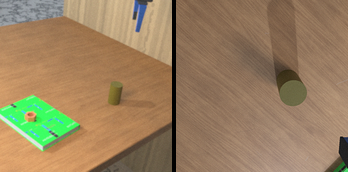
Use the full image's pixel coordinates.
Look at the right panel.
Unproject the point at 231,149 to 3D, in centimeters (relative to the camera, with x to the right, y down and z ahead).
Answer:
(-5.4, 11.4, 38.6)

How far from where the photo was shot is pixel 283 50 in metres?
0.334

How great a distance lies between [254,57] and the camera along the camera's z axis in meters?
0.337

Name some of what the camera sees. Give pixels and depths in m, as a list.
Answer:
- cylinder (291,88): 0.286 m

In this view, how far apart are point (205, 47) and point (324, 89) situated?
0.201 meters

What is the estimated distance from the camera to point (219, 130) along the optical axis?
375 millimetres

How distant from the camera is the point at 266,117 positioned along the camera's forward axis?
36.8 cm

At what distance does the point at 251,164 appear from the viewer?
39.5 centimetres

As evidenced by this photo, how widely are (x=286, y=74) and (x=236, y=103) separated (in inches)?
3.97

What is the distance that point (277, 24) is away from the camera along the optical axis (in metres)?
0.322

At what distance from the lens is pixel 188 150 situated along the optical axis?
0.387 metres

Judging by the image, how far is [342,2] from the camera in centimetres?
31.3

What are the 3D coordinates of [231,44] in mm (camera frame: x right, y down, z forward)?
(-46, -63, 331)

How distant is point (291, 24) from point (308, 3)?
3.8 cm
